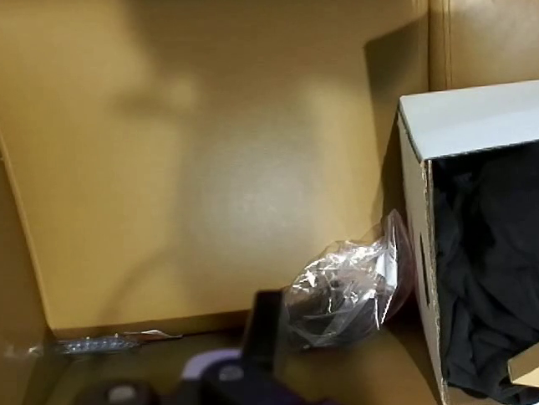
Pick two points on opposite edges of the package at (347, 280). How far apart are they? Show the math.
True size ≈ 13.8 cm
Endpoints: (329, 246), (375, 331)
Apparent size = √((375 − 329)² + (331 − 246)²) = 97 px
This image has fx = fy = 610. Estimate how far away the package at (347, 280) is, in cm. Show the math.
Depth = focal length × true size / apparent size = 610 × 13.8 / 97 = 86.8 cm
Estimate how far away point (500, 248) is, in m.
0.58
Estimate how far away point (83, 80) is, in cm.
77.7
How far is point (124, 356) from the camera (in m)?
0.91
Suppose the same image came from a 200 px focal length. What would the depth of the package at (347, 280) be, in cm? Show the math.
Depth = focal length × true size / apparent size = 200 × 13.8 / 97 = 28.5 cm
